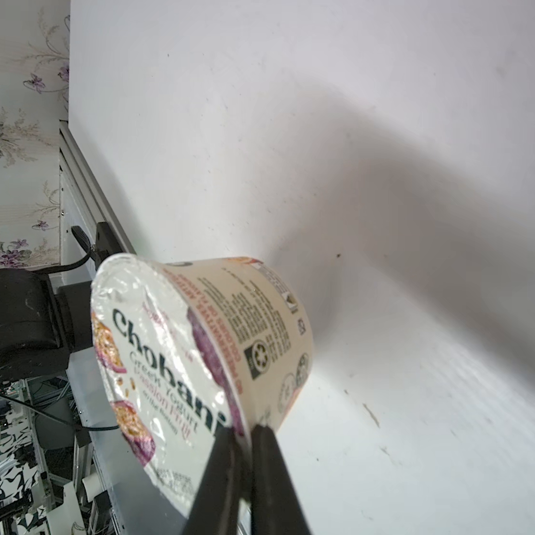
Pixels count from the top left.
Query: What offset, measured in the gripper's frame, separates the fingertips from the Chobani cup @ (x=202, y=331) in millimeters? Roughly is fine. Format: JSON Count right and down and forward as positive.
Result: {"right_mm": -9, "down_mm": -34, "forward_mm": 7}
